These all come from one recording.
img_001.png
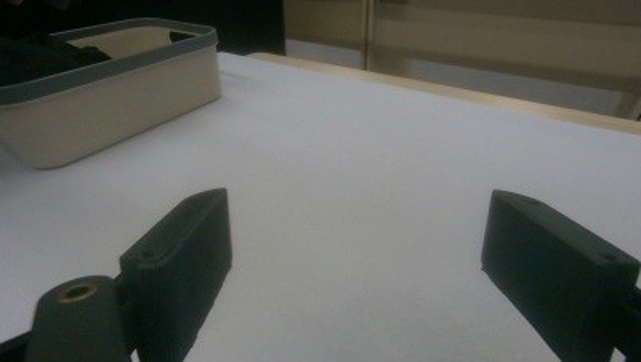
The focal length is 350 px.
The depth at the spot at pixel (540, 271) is 3.0 inches.
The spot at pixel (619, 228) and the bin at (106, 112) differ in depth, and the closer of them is the spot at pixel (619, 228).
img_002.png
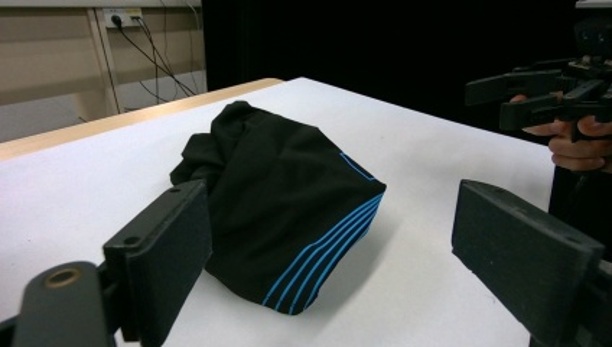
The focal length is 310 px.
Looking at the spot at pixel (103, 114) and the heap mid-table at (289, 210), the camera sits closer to the heap mid-table at (289, 210).
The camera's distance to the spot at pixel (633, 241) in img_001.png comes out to 9.9 inches.
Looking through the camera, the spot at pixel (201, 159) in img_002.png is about 10.8 inches away.
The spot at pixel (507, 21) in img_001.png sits 55.8 inches from the camera.
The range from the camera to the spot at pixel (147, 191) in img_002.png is 12.7 inches.
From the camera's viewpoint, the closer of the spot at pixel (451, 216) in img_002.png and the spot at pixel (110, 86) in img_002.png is the spot at pixel (451, 216) in img_002.png.
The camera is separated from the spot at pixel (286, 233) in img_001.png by 10.7 inches.
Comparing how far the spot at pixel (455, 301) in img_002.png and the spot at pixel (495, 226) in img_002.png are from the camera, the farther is the spot at pixel (455, 301) in img_002.png.
